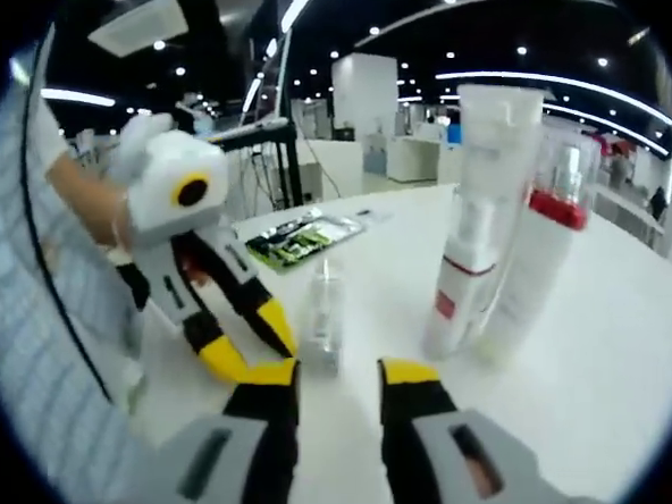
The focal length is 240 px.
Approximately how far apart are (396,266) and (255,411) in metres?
0.237

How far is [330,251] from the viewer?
31.8 cm

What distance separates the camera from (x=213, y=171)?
129 mm

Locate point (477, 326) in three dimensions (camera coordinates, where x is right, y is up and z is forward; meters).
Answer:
(0.103, -0.054, 0.145)

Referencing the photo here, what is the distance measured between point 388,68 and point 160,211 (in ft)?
17.157

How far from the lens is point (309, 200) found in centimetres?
200.3

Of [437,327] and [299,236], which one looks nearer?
[437,327]

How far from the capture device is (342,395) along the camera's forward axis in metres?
0.143

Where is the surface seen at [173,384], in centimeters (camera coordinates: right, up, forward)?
(-13.8, -11.0, 14.2)

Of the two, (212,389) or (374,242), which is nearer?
(212,389)

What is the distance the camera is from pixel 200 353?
127 mm

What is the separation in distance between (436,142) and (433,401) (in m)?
3.200

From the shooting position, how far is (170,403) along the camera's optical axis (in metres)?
0.125

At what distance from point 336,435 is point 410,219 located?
0.354m

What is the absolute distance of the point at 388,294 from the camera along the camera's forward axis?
0.234m

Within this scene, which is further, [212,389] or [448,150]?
[448,150]

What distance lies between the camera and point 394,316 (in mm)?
207
